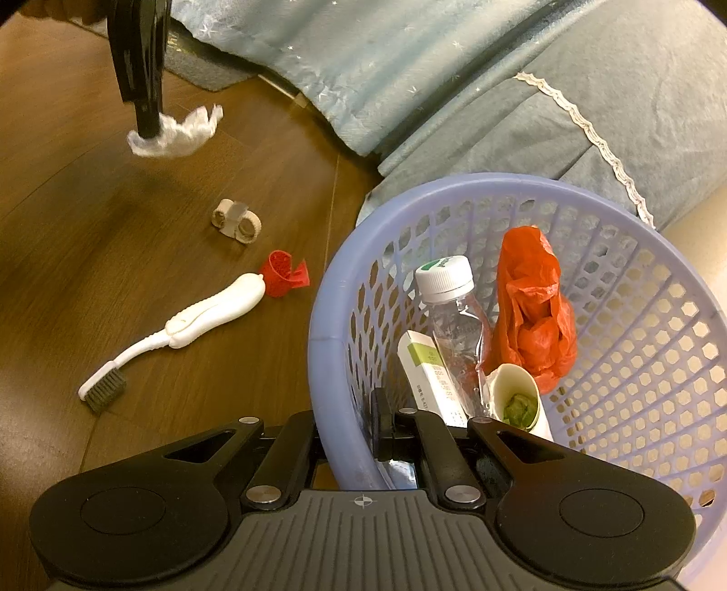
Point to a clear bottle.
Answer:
[455,314]

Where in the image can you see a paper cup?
(516,400)

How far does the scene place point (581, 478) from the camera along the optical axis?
2.04 inches

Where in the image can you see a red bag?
[532,309]

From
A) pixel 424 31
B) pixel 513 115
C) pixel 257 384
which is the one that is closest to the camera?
pixel 257 384

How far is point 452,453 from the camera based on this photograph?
0.070 m

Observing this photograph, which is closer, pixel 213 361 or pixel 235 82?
pixel 213 361

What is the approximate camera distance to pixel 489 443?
0.072 m

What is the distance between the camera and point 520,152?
14.86 inches

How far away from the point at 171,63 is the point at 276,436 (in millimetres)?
648

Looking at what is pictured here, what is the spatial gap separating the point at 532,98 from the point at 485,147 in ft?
0.368

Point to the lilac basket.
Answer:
(327, 318)

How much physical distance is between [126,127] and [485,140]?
0.466m

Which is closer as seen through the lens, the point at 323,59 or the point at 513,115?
the point at 513,115

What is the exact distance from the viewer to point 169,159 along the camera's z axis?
0.977ft

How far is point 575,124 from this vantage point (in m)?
0.329

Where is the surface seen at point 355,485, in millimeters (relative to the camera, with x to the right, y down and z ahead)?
(-1, 45, 76)

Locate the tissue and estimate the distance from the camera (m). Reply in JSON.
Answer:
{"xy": [175, 134], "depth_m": 0.223}

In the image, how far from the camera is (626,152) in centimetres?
30.0

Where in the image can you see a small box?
(430, 373)

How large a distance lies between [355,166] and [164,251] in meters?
0.483

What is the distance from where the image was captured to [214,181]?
33.2cm

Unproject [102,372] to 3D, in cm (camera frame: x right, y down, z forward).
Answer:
(-16.5, 4.0, 16.2)
